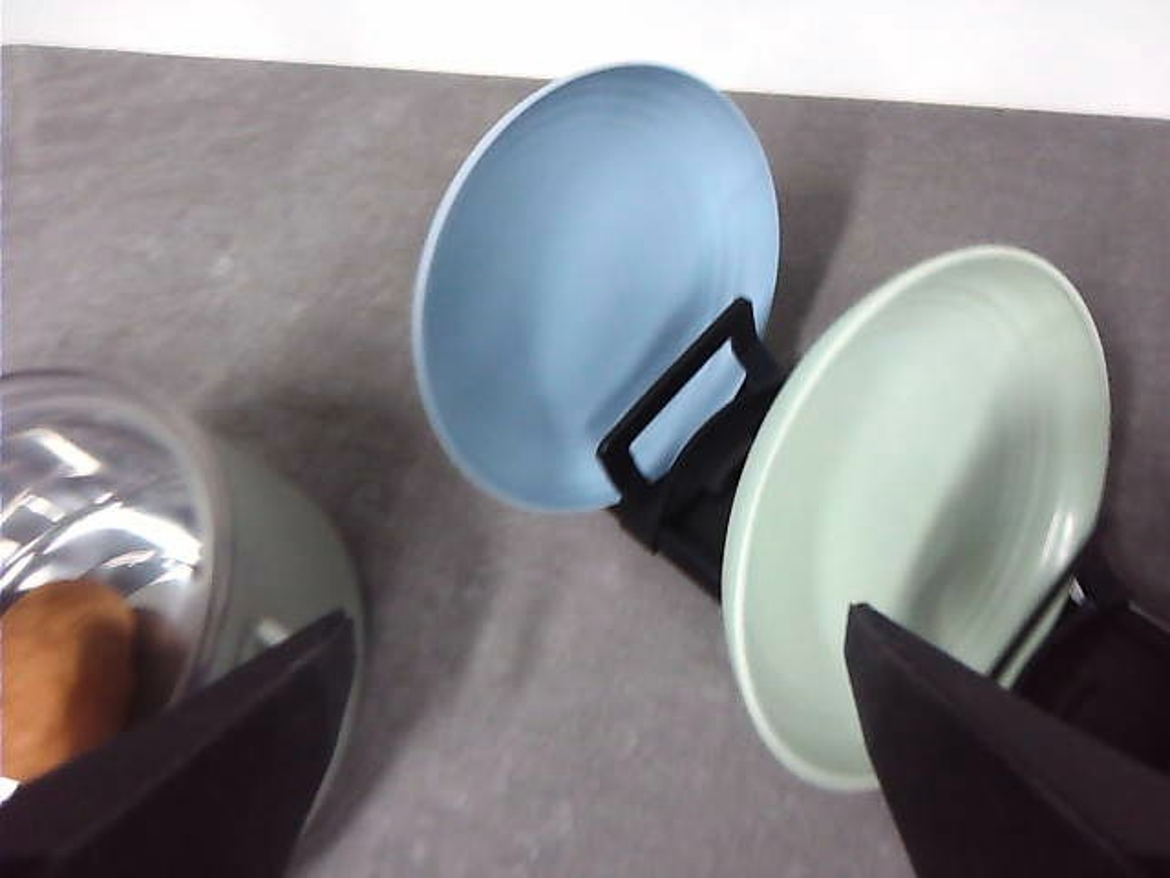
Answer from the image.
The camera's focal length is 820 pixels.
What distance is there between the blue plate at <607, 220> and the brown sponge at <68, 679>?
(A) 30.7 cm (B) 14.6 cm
A
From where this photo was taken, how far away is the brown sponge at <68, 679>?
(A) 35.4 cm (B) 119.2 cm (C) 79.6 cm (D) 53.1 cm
A
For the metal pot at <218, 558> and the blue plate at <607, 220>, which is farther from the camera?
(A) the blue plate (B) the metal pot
A
